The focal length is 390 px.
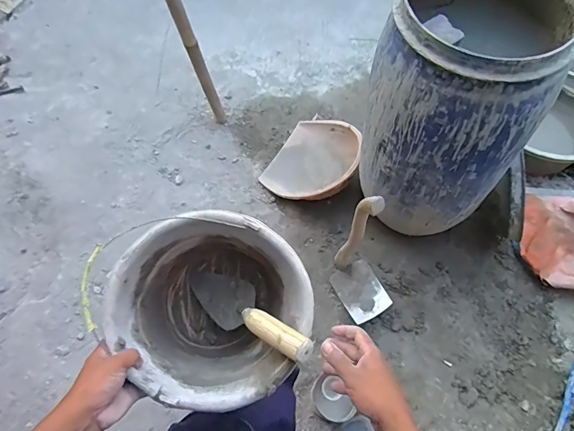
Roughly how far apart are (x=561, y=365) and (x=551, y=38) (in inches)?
44.78

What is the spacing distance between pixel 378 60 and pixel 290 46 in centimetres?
129.0

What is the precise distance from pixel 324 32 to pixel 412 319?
1.630 m

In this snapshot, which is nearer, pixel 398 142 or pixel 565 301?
pixel 398 142

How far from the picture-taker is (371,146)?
1225mm

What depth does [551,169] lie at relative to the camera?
5.502ft

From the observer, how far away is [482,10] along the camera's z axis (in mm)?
1034

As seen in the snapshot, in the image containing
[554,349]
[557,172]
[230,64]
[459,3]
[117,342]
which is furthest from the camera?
[230,64]

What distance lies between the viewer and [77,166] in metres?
1.850

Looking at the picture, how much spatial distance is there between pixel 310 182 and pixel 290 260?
115.3cm

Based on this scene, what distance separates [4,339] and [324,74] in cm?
178.8

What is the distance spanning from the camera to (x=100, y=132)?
192.6 cm

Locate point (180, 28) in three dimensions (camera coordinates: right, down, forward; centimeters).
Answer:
(-39.4, -70.3, 148.0)

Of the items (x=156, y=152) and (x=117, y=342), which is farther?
(x=156, y=152)

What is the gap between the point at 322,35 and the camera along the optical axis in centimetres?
217.1

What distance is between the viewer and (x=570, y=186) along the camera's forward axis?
1.669m

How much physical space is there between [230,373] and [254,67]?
1.818 meters

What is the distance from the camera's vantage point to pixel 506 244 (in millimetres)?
1569

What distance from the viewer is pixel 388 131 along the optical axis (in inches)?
41.57

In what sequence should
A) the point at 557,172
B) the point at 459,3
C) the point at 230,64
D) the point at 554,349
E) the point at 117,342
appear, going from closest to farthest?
the point at 117,342, the point at 459,3, the point at 554,349, the point at 557,172, the point at 230,64

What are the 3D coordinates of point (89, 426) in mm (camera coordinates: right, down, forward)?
(-226, 243, 483)

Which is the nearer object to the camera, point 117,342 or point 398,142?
point 117,342

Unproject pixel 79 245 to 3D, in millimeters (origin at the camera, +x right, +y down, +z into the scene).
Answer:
(-845, 120, 1690)
